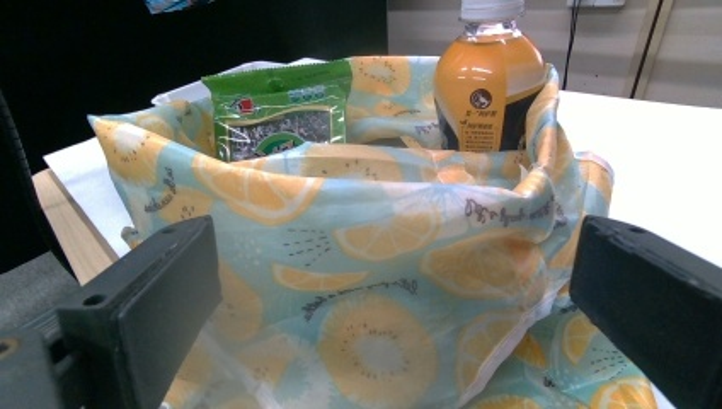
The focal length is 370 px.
What's the range from the camera to the spot at pixel column 630, row 53, in centimeters? Answer in a sentence.
Answer:
From where the picture was taken, the spot at pixel column 630, row 53 is about 125.4cm away.
what depth is the spot at pixel column 114, row 387 at
(Unit: centimeters) Answer in a sentence.
Answer:
Measured from the camera, the spot at pixel column 114, row 387 is 5.4cm away.
Which is at a greater distance from the camera, the spot at pixel column 249, row 210 or the spot at pixel column 239, row 140? Answer in a sentence.
Answer:
Between the spot at pixel column 249, row 210 and the spot at pixel column 239, row 140, the one lying at greater depth is the spot at pixel column 239, row 140.
Is it more than 4cm from the camera to the spot at pixel column 709, row 268?
Answer:
yes
i need the depth for the spot at pixel column 372, row 19
(Unit: centimeters) Answer in a sentence.
Answer:
The z-distance from the camera to the spot at pixel column 372, row 19 is 142.2cm.
What's the depth of the spot at pixel column 501, row 244 in this frame, in centimeters? Answer in a sentence.
Answer:
In camera coordinates, the spot at pixel column 501, row 244 has a depth of 12.2cm.
